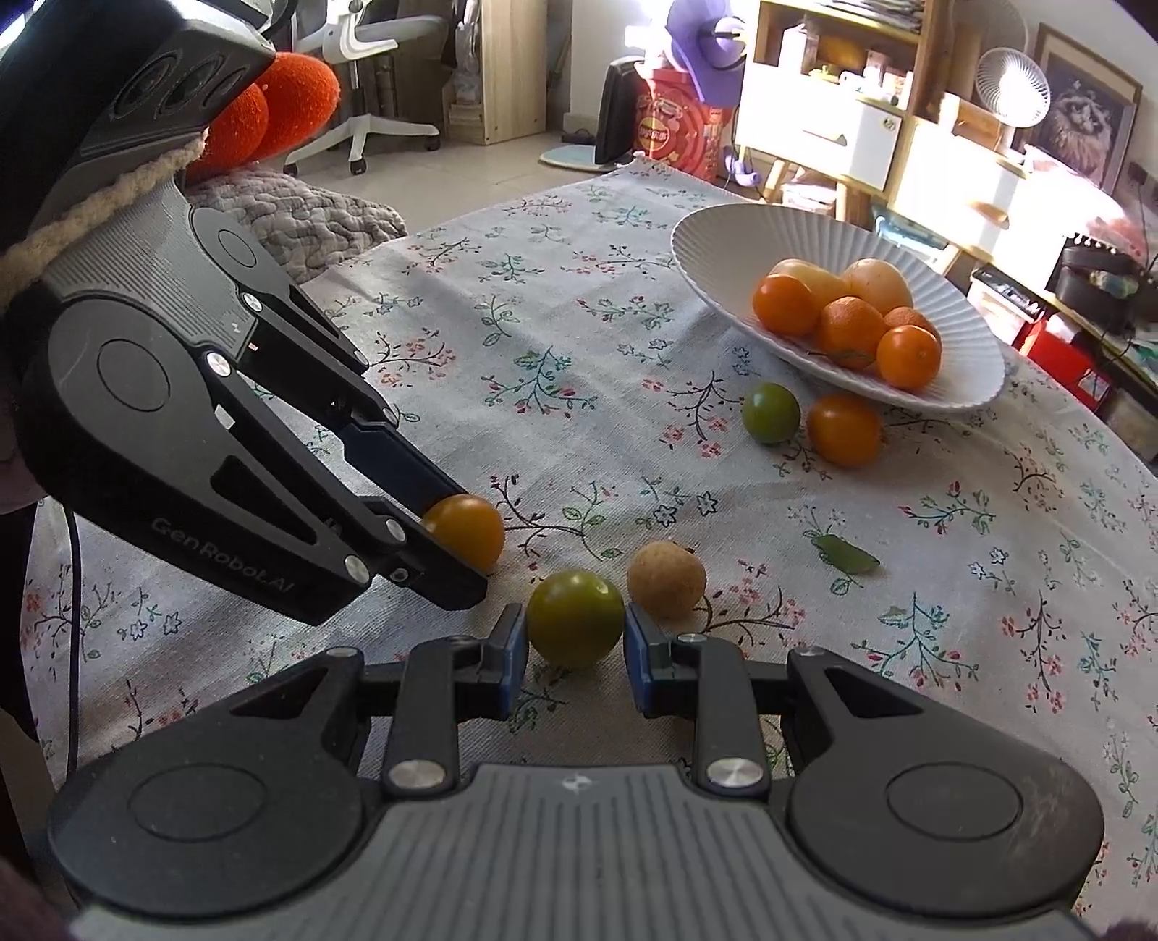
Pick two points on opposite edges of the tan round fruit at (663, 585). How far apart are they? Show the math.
Actual size ≈ 2.6 cm
Edges: (626, 577), (704, 594)
Size in the image = √((704 - 626)² + (594 - 577)²) = 80 px
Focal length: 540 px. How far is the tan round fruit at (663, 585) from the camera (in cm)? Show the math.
Distance from the camera = focal length · actual size / size in the image = 540 · 2.6 / 80 = 17.6 cm
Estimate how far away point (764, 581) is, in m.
0.19
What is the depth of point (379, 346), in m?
0.26
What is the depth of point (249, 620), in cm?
16.2
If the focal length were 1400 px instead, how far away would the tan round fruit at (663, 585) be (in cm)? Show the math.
Distance from the camera = focal length · actual size / size in the image = 1400 · 2.6 / 80 = 45.5 cm
